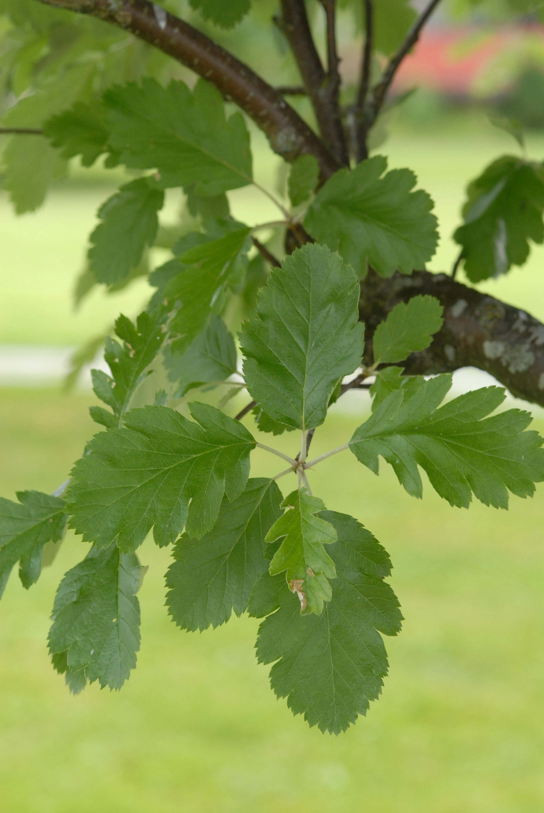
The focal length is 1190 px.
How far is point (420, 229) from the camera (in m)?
0.515
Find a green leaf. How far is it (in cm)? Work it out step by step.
Location: (333, 636)
Edges: (309, 723), (358, 523)
Apparent size = √((358 - 309)² + (723 - 523)²) = 206 px
True size ≈ 8.5 cm
Distance from the camera = focal length · true size / apparent size = 1190 · 8.5 / 206 = 49.1 cm
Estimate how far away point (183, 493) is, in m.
0.490
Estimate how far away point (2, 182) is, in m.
0.552
